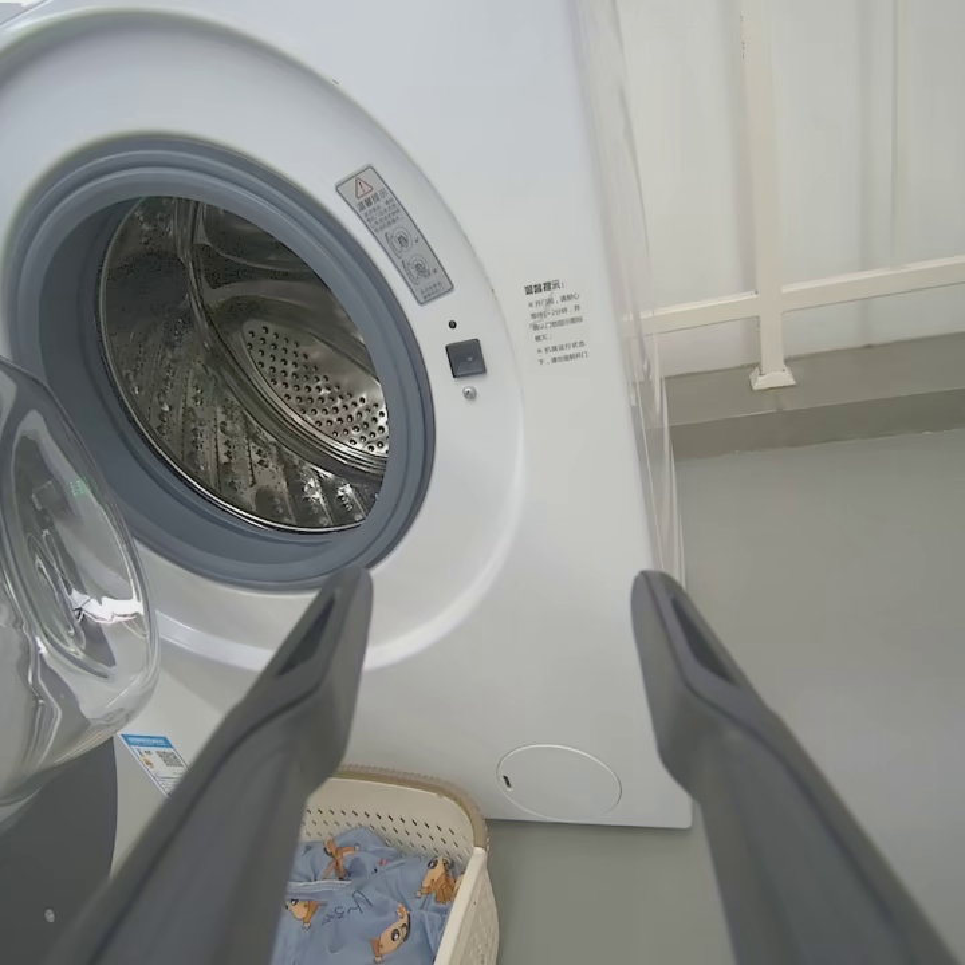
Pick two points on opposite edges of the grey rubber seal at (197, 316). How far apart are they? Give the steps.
Actual size: about 31.9 cm
Endpoints: (86, 154), (367, 564)
Size in the image = sqrt((367 - 86)^2 + (564 - 154)^2) = 497 px
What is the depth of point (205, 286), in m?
0.732
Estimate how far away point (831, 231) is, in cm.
100.0
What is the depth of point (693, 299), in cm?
108.4
